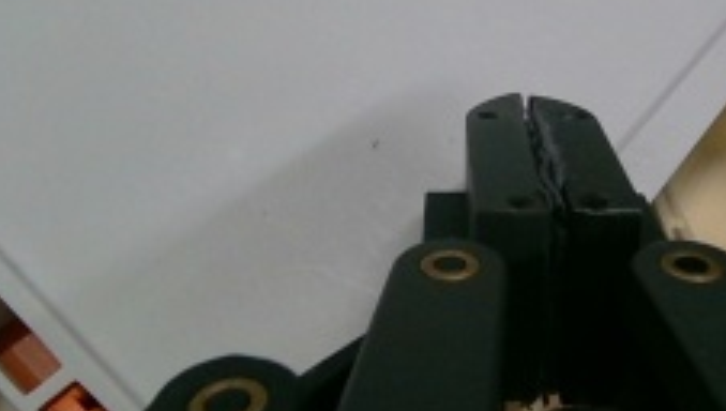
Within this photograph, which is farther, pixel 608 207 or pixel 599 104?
pixel 599 104

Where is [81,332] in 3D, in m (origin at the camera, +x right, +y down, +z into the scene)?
(-0.035, 0.016, 0.094)

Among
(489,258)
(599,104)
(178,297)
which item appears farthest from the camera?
(599,104)

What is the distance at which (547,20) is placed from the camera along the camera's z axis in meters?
0.126

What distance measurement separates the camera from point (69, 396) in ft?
0.297

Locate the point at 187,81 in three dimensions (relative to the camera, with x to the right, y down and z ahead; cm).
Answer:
(-2.7, -1.9, 11.1)

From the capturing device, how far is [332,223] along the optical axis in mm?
106

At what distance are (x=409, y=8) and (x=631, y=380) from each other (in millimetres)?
76

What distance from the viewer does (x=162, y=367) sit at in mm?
93

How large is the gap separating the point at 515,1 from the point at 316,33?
3.9cm

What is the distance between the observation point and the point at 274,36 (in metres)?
0.117

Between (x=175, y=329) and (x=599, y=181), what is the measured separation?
0.189 feet

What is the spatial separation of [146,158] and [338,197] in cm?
2.8

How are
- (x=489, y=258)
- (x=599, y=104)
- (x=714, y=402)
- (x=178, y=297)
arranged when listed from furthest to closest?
(x=599, y=104), (x=178, y=297), (x=489, y=258), (x=714, y=402)

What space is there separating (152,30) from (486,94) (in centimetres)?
5.6

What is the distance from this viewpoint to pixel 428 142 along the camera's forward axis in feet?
0.352

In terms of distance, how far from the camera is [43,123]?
0.345 feet

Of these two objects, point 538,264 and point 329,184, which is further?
point 329,184

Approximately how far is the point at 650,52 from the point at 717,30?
1.8 cm

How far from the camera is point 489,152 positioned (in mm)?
87

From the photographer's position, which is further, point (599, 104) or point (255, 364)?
point (599, 104)

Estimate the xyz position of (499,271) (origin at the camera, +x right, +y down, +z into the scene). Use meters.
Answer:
(0.014, 0.007, 0.069)

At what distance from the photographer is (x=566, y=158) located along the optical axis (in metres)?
0.084
